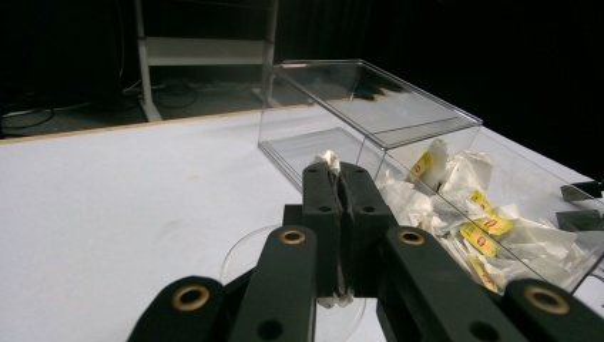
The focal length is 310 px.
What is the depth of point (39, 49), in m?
1.34
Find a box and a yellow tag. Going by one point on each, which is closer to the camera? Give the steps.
Box: pixel (373, 113), depth ≈ 42.8 cm
Yellow tag: pixel (476, 264), depth ≈ 22.2 cm
Compare the depths: 22.2 < 42.8
Closer to the camera: yellow tag
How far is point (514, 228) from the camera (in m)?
0.26
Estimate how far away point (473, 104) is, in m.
1.02
